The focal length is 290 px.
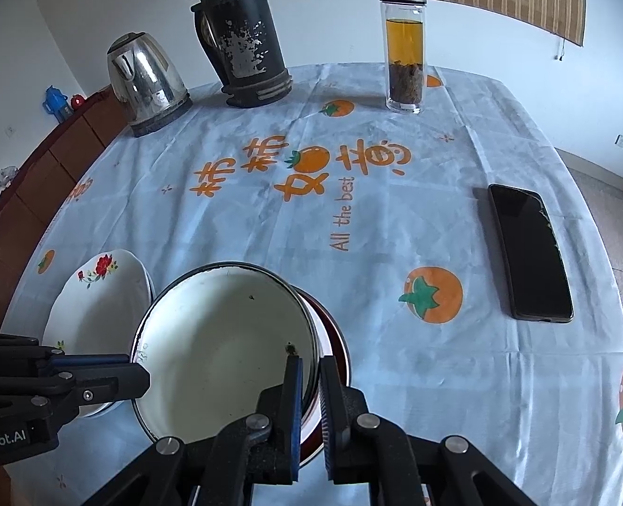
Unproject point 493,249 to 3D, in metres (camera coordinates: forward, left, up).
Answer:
(0.244, -0.178, 0.009)

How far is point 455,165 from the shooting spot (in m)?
0.318

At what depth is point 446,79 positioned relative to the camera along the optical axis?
19.30 inches

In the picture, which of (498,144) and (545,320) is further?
(498,144)

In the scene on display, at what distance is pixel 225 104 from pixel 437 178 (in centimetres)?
45.3

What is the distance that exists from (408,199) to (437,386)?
0.624 ft

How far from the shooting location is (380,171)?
325 millimetres

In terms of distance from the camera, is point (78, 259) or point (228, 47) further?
point (228, 47)

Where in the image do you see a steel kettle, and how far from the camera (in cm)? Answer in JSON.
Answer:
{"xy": [146, 83], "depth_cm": 47.3}

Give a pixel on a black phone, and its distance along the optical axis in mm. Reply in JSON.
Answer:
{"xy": [532, 257], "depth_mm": 224}

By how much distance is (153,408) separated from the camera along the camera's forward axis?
0.127 meters

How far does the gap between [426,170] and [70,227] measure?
1.948ft

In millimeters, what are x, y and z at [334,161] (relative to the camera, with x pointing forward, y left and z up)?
(347, -28, 114)

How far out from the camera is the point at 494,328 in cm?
20.0

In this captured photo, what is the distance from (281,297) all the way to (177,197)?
0.936 ft

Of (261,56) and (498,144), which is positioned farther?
(261,56)

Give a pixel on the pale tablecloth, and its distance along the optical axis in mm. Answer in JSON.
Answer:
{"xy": [398, 366], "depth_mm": 198}

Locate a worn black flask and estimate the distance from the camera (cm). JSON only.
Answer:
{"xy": [247, 46], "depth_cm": 39.2}

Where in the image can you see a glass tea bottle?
(405, 51)

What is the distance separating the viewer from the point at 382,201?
296mm

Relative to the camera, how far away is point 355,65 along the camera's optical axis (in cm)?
56.7

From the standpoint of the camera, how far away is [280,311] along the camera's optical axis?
159 mm
